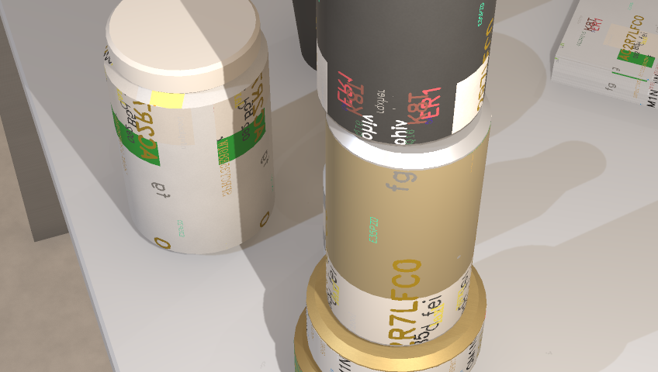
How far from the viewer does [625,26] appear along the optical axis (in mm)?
785

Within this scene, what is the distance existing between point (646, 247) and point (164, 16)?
0.295 meters

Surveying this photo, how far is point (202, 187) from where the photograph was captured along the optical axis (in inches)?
25.01

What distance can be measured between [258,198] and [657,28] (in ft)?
0.968

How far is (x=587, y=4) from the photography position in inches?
31.52

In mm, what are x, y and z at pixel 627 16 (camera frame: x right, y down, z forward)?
(193, -110, 792)

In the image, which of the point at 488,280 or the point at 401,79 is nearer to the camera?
the point at 401,79

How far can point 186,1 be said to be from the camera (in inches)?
24.37

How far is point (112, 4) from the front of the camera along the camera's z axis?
0.834 meters

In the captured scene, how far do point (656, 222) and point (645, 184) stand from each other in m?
0.029

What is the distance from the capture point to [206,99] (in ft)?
1.954

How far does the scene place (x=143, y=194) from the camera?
2.141ft

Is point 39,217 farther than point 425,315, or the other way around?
point 39,217

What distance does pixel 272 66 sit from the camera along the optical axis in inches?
31.12

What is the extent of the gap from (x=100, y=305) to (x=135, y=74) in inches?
5.44

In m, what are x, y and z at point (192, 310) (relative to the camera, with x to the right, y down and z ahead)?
(-0.073, 0.067, 0.654)

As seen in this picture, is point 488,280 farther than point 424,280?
Yes
